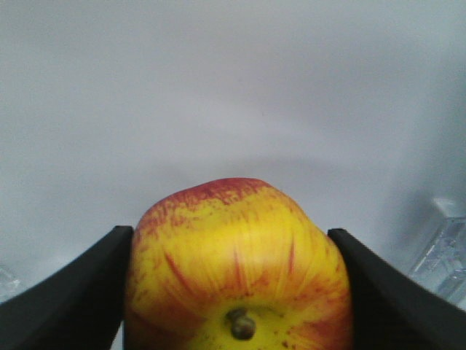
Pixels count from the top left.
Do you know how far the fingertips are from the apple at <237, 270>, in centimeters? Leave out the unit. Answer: 3.6
